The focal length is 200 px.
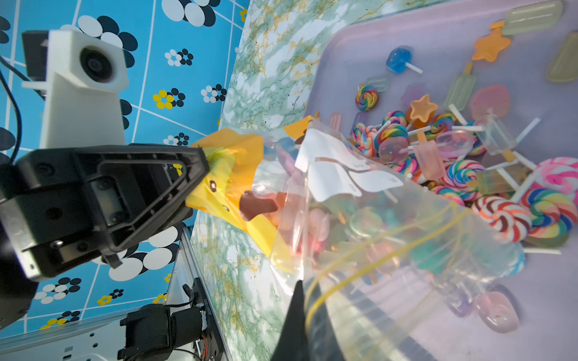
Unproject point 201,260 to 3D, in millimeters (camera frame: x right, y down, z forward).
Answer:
(-263, 209, 537)

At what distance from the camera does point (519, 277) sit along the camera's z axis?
132 millimetres

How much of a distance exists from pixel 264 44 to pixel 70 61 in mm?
372

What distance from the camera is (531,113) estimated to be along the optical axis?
0.453ft

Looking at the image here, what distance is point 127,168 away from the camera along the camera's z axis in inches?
5.42

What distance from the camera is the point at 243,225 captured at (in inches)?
5.24

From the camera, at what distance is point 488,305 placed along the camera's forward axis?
0.138m

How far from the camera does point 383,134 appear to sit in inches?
6.62

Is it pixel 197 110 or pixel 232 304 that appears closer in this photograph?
pixel 232 304

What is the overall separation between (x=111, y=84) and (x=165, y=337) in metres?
0.445

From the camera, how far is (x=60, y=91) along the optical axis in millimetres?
128

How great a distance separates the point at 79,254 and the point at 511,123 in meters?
0.300

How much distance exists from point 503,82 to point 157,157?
0.823ft

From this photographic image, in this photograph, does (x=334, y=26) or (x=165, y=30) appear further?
(x=165, y=30)

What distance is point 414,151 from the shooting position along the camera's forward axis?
0.156m

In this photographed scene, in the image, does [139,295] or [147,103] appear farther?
[139,295]

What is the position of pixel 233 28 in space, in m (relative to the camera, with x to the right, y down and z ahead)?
(-0.194, -0.405, 0.588)

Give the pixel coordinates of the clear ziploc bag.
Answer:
[375,237]
